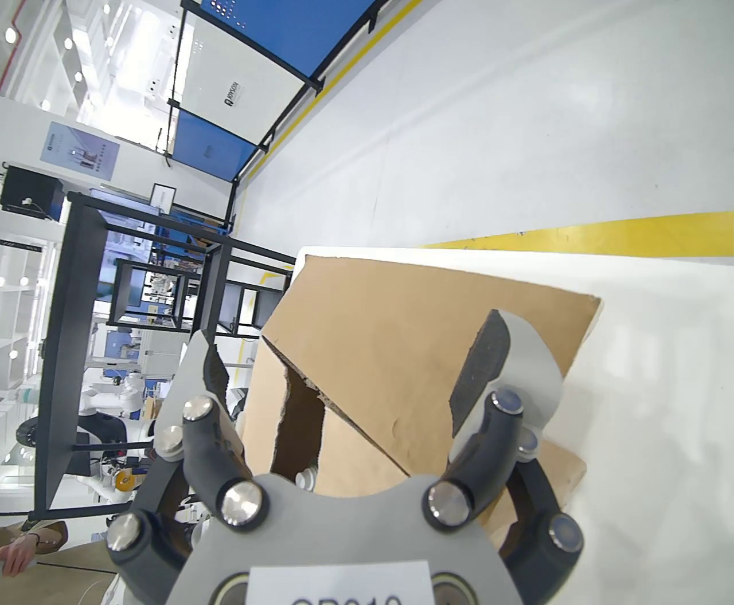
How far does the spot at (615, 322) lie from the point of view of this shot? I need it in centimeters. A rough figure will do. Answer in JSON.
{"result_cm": 21}
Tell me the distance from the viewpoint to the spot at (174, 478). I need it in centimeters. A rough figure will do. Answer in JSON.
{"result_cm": 7}
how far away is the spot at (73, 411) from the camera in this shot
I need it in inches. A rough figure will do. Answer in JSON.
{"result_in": 30}
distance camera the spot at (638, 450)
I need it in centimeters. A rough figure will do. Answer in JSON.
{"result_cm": 18}
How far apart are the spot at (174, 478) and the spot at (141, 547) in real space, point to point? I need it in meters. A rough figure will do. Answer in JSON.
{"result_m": 0.02}
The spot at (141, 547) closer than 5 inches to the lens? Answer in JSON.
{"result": true}
